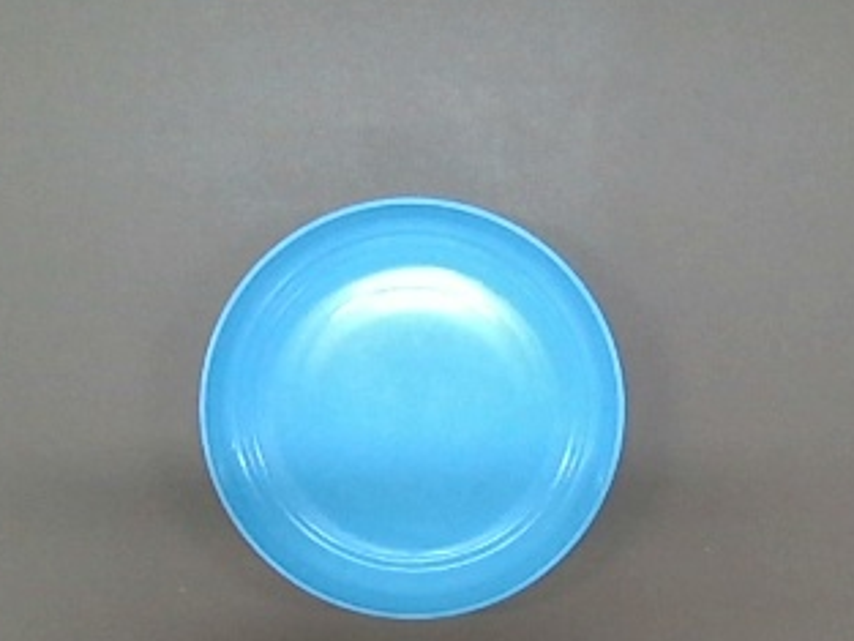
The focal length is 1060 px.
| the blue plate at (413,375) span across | 19.7 centimeters |
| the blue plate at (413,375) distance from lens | 50.8 centimeters |
